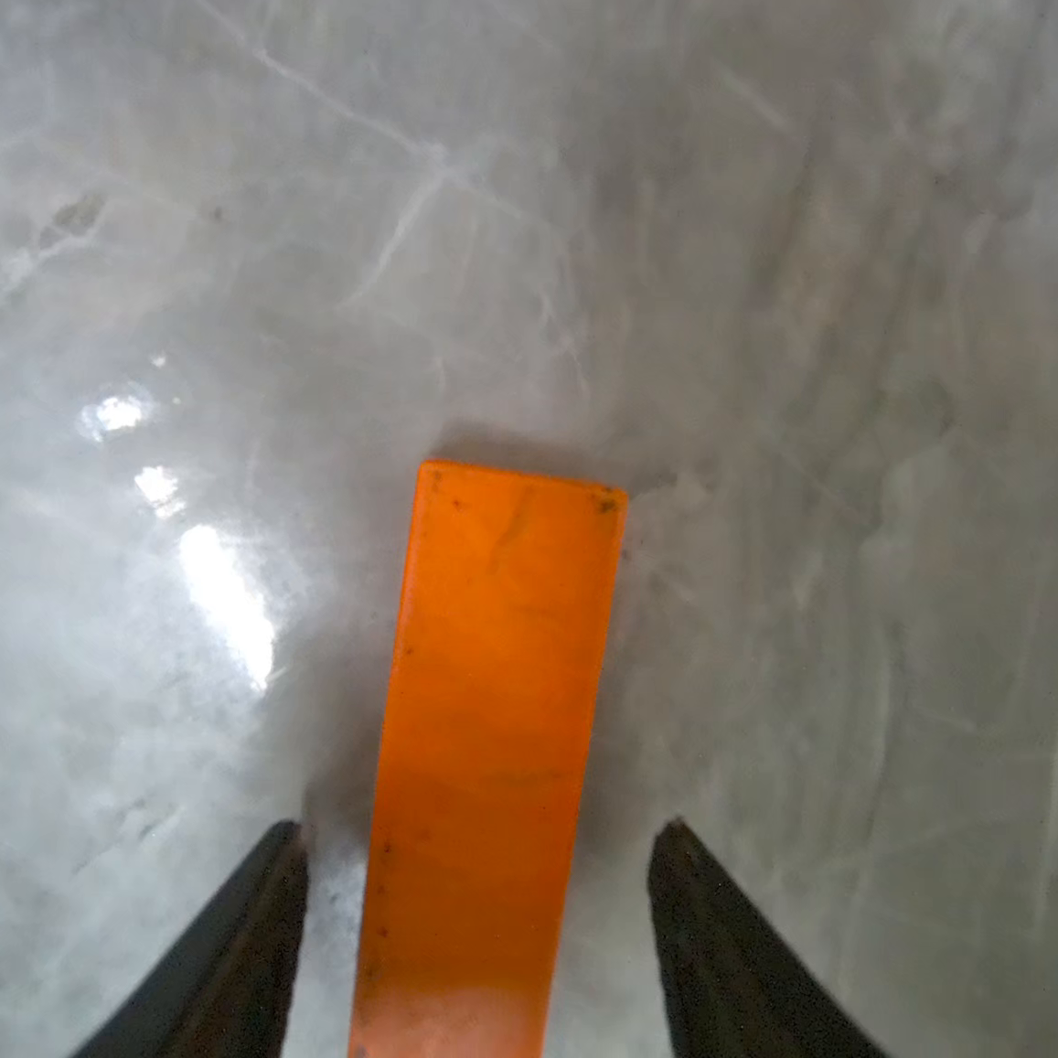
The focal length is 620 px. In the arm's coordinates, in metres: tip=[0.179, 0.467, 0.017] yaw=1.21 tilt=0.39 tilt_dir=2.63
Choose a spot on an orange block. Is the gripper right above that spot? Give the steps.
Orange block: pixel (494, 721)
Spot straight below the gripper: (478, 858)
Offset right in the picture ≈ 0.002 m
Offset up in the picture ≈ 0.024 m
Picture right, in the arm's axes = (cos(yaw), sin(yaw)) = (cos(1.21), sin(1.21)) = (0.353, 0.936)
Picture up, in the arm's axes = (-sin(yaw), cos(yaw)) = (-0.936, 0.353)
Move = offset right · picture right + offset up · picture up = 0.002 · (0.353, 0.936) + 0.024 · (-0.936, 0.353) = (-0.022, 0.010) m
New position = tip + move = (0.179, 0.467) + (-0.022, 0.010) = (0.157, 0.477) m
Distance to move = √((-0.022)² + 0.010²) = 0.024 m
Lined up (within 0.02 m)? 0.024 ≥ 0.02, so no
